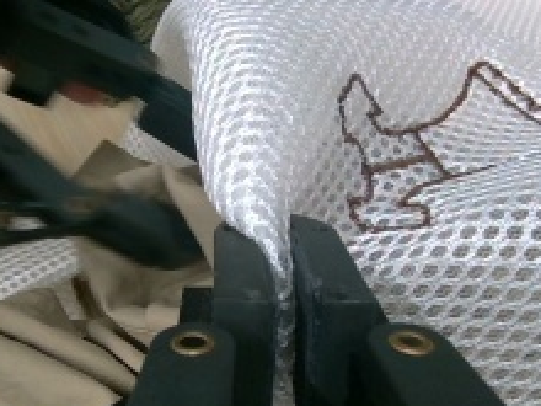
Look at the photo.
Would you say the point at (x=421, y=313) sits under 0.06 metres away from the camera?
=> Nope
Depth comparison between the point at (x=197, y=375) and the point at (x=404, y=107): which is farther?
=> The point at (x=404, y=107)
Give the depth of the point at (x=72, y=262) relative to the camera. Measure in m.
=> Around 0.213 metres
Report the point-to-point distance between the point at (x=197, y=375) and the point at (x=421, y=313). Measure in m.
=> Around 0.067 metres
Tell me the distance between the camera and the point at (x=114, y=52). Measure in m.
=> Around 0.171 metres
